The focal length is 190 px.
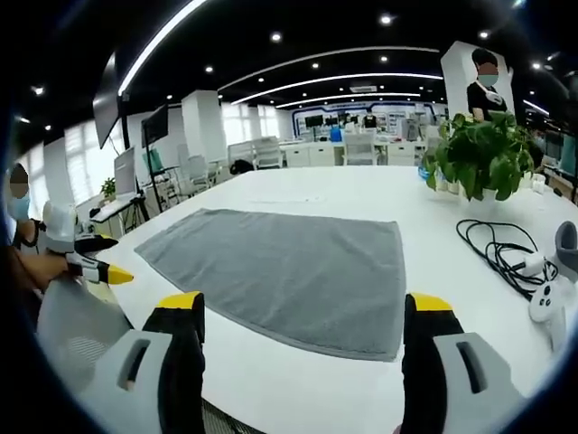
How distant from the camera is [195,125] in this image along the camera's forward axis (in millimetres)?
3772

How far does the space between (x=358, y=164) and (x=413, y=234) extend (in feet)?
8.07

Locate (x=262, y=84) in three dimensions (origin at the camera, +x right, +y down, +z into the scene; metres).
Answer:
(-1.105, -3.777, 4.770)

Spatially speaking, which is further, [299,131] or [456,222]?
[299,131]

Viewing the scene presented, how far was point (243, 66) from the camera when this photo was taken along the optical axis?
332.5cm

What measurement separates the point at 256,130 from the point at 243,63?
9.974 ft

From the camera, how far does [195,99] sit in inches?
139.47

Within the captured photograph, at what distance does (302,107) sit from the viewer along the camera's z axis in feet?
19.50

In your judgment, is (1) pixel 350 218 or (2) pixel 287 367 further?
(1) pixel 350 218

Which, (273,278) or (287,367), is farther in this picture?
(273,278)

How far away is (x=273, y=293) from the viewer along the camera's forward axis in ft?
0.91

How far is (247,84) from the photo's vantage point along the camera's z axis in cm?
456.6

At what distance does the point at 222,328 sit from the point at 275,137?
3111 millimetres

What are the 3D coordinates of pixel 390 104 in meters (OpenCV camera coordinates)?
(3.113, -3.608, 5.249)

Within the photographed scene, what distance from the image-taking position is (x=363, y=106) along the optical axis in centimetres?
549.8

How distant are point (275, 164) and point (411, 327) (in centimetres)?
314.7

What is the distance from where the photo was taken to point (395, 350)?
0.15m

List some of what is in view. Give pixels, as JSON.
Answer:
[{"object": "coiled black cable", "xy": [492, 254]}, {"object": "leafy green potted plant", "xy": [486, 158]}, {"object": "white handheld controller", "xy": [547, 298]}]
